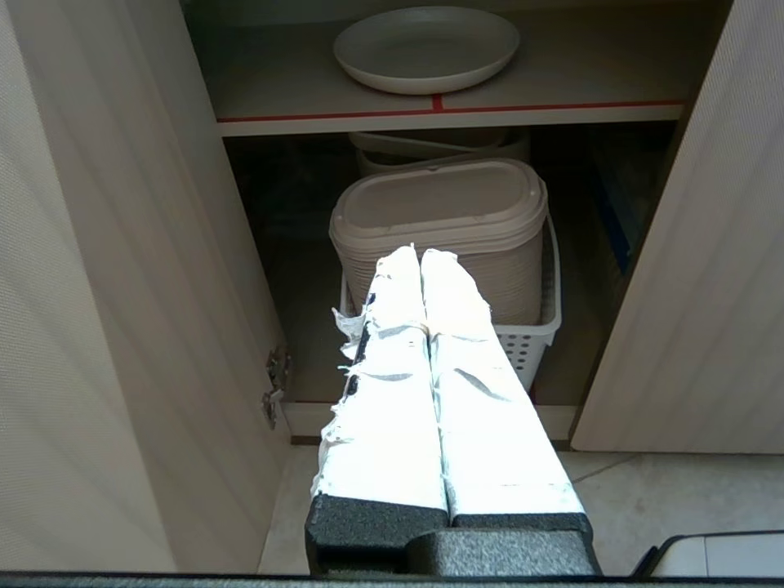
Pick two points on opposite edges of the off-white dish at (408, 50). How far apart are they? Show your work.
True size ~ 19.5 cm
Edges: (333, 53), (517, 48)
Size in pixels = sqrt((517 - 333)**2 + (53 - 48)**2) = 184 px
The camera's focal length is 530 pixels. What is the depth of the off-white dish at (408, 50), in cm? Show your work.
Distance = focal length * true size / size in pixels = 530 * 19.5 / 184 = 56.2 cm
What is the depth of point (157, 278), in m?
0.42
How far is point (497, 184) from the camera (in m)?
0.57
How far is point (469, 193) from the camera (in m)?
0.57
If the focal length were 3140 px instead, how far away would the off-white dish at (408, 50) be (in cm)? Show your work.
Distance = focal length * true size / size in pixels = 3140 * 19.5 / 184 = 332.8 cm
